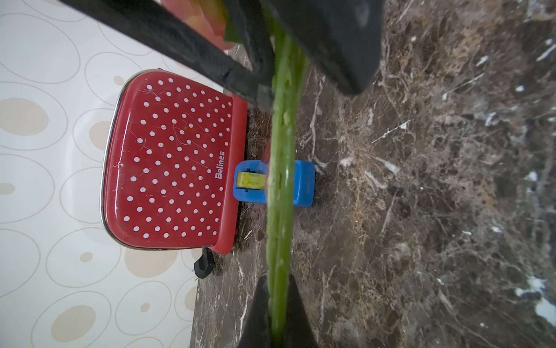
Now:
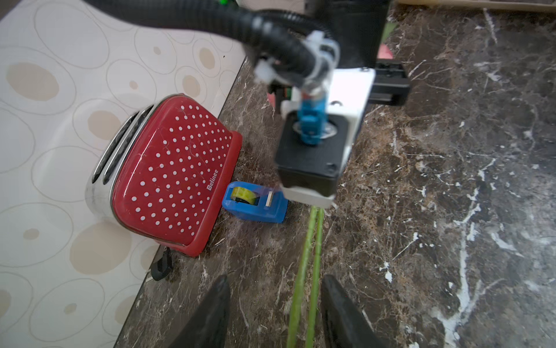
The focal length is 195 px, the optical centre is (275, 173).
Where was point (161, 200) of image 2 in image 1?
[160, 210]
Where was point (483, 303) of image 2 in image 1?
out of view
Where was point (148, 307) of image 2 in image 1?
[204, 301]
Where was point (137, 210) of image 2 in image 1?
[136, 229]
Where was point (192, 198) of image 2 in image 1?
[199, 195]
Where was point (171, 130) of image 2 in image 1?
[143, 122]
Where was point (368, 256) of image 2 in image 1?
[482, 264]
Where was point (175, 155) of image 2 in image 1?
[160, 152]
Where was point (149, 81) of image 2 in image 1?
[134, 69]
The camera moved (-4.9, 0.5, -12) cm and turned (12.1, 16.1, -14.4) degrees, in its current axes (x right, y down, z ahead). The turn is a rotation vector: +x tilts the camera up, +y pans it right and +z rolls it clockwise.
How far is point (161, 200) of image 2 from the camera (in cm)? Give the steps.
Match in image 1: (160, 210)
Lens distortion: small
With the camera's turn undone = (160, 210) rotated by (-12.1, -16.1, 14.4) degrees = (44, 222)
Disparity in x = 44 - 161 = -117 px
Pixels from centre = 44 - 275 = -231 px
Depth = (focal length * move right - pixels from centre * move ahead) / disparity = (195 * (-4.9) - (-231) * (-12)) / (-117) = (-955.5 - 2772) / (-117) = -3727.5 / (-117) = 31.9 cm
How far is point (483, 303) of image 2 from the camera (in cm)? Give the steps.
Match in image 1: out of view, so can't triangulate
Depth by eye: about 19.1 cm
